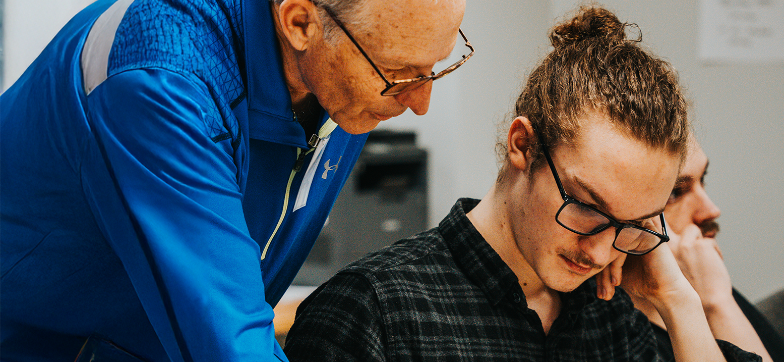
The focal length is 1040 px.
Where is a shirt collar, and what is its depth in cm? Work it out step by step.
Pixel: (493, 264)
Endpoints: (438, 226), (578, 312)
Apparent size = sqrt((578 - 438)**2 + (312 - 226)**2) = 164 px
True size ~ 18.0 cm
Distance from the camera = focal length * true size / apparent size = 1040 * 18.0 / 164 = 114.1 cm
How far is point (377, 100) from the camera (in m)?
0.949
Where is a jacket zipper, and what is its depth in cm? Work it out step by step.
Pixel: (296, 169)
Endpoints: (261, 258), (328, 118)
Apparent size = sqrt((328 - 261)**2 + (258 - 118)**2) = 155 px
True size ~ 15.7 cm
Distance from the camera = focal length * true size / apparent size = 1040 * 15.7 / 155 = 105.3 cm
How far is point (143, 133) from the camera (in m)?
0.815
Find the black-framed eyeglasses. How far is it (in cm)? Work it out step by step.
Pixel: (603, 220)
Endpoints: (537, 134), (653, 249)
Apparent size = sqrt((653 - 537)**2 + (249 - 134)**2) = 163 px
True size ~ 16.7 cm
Distance from the camera = focal length * true size / apparent size = 1040 * 16.7 / 163 = 106.6 cm
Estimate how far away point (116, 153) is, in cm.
81.3
